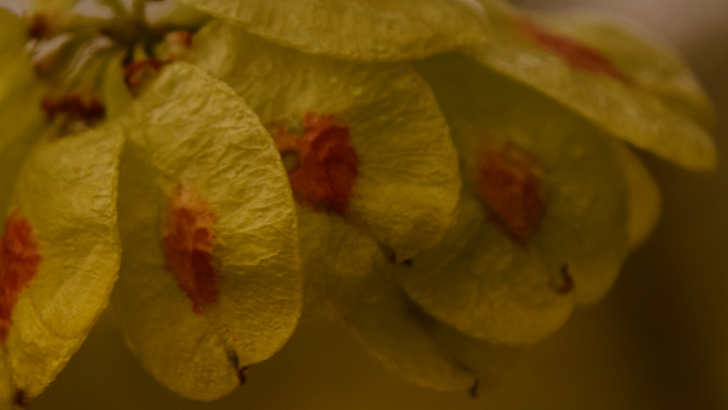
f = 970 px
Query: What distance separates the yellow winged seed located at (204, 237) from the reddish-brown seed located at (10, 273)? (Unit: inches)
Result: 0.5 inches
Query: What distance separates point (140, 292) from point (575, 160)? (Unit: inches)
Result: 1.1 inches
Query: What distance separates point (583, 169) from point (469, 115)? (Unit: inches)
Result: 0.3 inches
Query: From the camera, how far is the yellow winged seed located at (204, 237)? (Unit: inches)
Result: 2.0 inches
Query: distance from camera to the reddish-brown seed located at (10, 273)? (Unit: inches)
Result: 2.2 inches
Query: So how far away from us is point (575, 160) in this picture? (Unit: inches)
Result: 2.3 inches
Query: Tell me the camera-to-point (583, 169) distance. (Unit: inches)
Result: 2.3 inches
